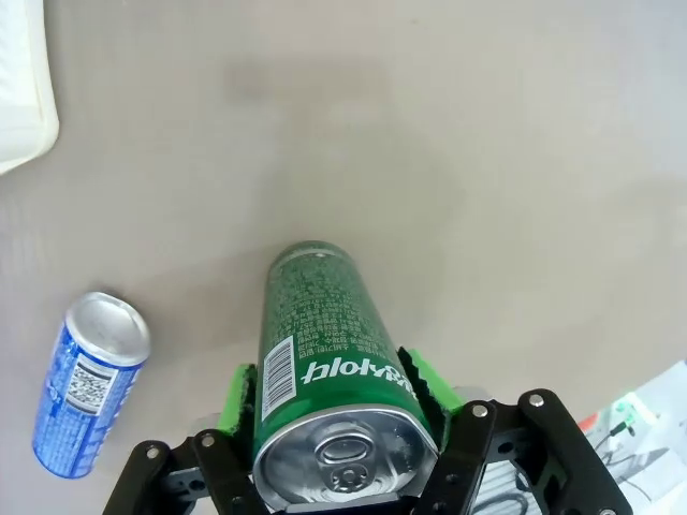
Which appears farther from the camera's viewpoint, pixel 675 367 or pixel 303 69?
pixel 675 367

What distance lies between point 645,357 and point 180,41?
46.0 centimetres

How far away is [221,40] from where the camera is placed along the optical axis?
0.163 m

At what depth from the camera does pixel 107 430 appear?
0.624 ft

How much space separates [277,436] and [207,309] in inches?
5.46

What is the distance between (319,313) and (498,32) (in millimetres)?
182

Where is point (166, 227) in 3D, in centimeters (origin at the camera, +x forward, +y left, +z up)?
(19.2, 9.5, 2.0)

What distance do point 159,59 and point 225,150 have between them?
0.061 metres

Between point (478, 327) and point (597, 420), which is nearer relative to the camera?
point (478, 327)

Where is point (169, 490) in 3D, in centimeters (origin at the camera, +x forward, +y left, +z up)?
(9.0, 5.1, -6.5)

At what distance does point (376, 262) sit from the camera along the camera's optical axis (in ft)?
0.715

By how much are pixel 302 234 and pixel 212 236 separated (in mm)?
48

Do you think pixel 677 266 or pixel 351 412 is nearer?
pixel 351 412

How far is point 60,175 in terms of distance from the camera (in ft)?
0.557

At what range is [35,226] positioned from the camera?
0.176m

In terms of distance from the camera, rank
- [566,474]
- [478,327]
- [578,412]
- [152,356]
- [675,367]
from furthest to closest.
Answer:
[675,367], [578,412], [478,327], [152,356], [566,474]

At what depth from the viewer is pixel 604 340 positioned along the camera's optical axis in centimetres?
27.8

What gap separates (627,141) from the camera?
21.6 cm

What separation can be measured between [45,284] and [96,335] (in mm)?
68

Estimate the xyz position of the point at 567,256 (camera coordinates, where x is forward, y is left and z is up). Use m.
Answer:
(0.239, -0.153, 0.006)

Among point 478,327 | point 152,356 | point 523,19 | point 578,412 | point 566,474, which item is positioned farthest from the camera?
point 578,412

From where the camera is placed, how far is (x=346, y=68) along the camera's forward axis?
7.00 inches

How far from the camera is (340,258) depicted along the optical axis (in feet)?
0.634
